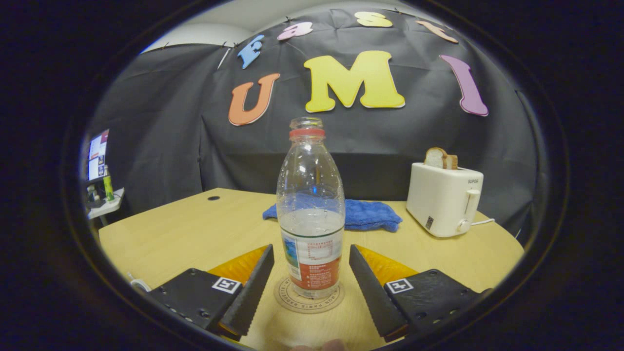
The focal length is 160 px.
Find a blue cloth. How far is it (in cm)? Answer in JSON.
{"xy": [371, 216], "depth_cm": 36.0}
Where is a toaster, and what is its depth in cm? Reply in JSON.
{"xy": [445, 189], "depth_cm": 22.9}
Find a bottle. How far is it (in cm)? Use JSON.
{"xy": [310, 193], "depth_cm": 11.5}
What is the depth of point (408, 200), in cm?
41.5
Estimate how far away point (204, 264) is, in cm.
18.5
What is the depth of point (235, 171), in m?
0.715
